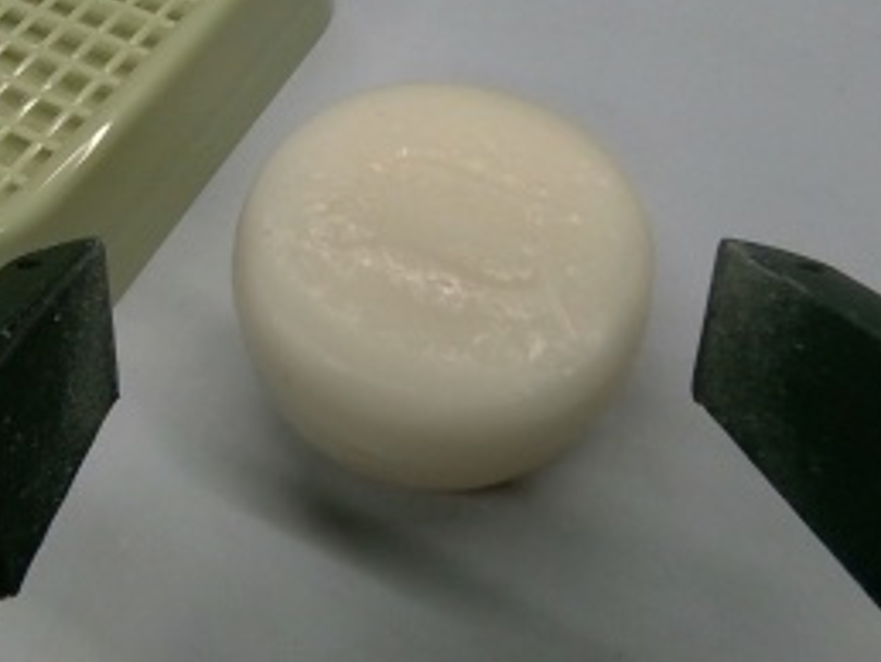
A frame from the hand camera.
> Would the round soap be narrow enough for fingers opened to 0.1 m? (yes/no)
yes
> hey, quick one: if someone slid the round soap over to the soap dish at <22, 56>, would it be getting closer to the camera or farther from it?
farther
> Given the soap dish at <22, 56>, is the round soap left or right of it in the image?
right
